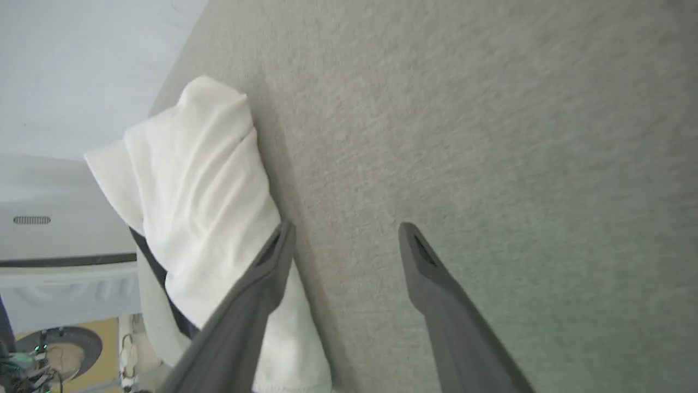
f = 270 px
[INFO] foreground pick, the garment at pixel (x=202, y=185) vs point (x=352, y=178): point (x=352, y=178)
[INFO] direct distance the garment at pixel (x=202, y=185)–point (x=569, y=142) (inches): 7.1
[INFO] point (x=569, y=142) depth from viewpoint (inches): 3.3
